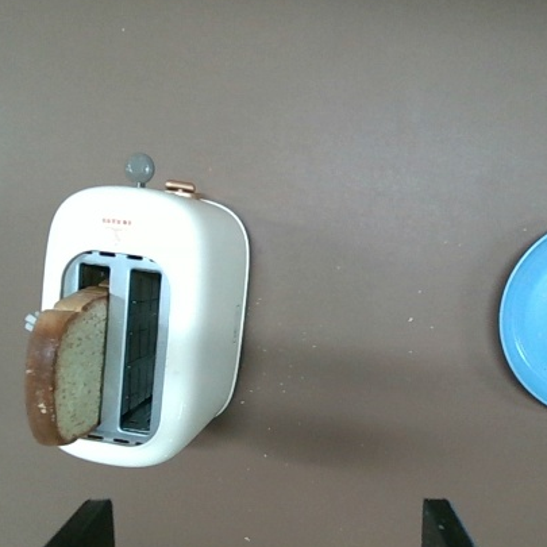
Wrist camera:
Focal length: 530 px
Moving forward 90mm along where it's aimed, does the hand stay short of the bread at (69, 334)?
yes
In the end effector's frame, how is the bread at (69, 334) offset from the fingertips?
It's 5.7in left, 1.2in up and 7.4in forward in the gripper's frame.
